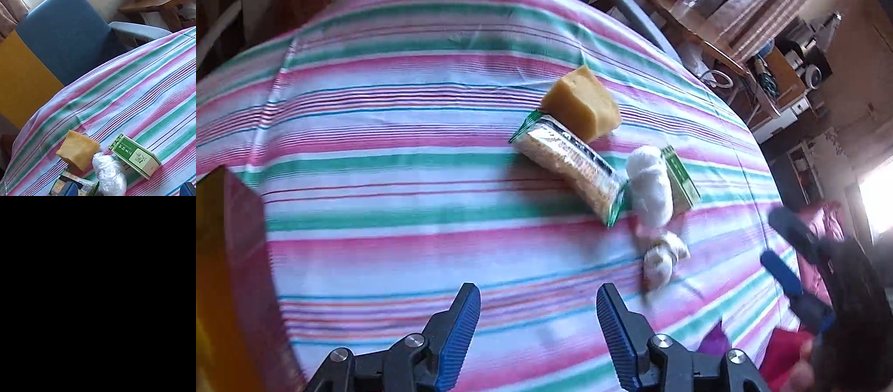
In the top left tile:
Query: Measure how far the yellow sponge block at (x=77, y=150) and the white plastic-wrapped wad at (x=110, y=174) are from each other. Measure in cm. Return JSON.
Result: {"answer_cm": 9.4}
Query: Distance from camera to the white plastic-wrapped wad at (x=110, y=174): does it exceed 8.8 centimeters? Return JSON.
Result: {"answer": true}
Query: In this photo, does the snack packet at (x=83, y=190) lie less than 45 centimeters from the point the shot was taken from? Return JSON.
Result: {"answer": true}
